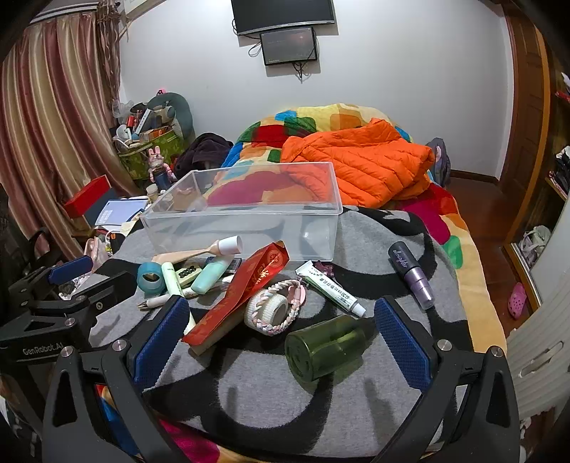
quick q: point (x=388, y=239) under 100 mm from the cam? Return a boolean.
false
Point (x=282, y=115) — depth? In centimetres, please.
90.4 cm
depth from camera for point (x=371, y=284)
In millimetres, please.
229 mm
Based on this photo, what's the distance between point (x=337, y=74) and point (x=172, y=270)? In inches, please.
69.0 in
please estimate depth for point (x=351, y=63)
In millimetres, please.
1215 mm
